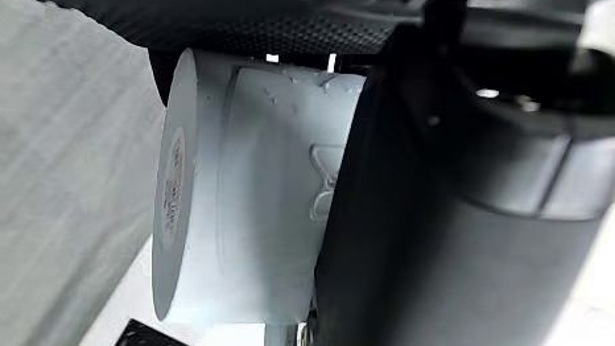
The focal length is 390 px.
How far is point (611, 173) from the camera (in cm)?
3.8
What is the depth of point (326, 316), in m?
0.062
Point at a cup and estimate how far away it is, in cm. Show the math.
Pixel: (244, 204)
Endpoints: (227, 323), (270, 61)
Size in the image = √((270 − 227)² + (323 − 61)²) = 266 px
Physical size ≈ 5.3 cm
Distance = focal length × physical size / size in the image = 390 × 5.3 / 266 = 7.8 cm
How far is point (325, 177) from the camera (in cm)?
7.4
